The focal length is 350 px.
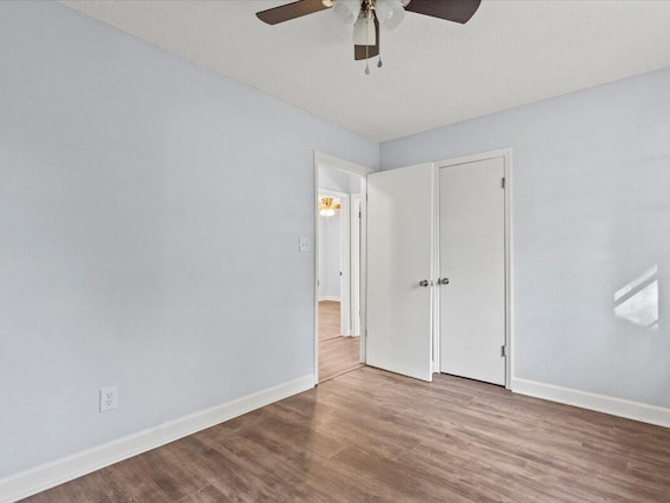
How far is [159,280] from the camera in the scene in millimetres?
2239

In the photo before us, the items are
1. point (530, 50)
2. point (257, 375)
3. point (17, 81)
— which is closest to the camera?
point (17, 81)

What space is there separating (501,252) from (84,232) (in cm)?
317

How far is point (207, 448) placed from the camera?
218cm

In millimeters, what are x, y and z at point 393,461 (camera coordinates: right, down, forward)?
(345, 1225, 2020)

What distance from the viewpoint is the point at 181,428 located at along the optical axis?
2.32 m

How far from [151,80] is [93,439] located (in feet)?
7.11

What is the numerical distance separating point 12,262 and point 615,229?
12.5ft

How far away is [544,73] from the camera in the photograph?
98.3 inches

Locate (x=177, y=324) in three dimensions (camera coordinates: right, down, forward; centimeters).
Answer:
(-105, 49, 232)

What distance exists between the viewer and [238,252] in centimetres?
267

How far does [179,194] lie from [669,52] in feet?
11.0

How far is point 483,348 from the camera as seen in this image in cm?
327

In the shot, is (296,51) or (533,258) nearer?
(296,51)

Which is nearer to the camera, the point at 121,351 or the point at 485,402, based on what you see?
the point at 121,351

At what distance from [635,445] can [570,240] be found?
1.46 metres

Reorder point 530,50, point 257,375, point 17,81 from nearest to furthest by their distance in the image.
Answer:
point 17,81 < point 530,50 < point 257,375

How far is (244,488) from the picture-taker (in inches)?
71.0

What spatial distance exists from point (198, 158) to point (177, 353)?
134 centimetres

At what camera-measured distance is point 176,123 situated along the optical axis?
2.34m

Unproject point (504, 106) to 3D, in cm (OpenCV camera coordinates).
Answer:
(151, -129, 307)

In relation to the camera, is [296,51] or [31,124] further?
[296,51]

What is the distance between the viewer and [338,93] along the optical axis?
286 cm
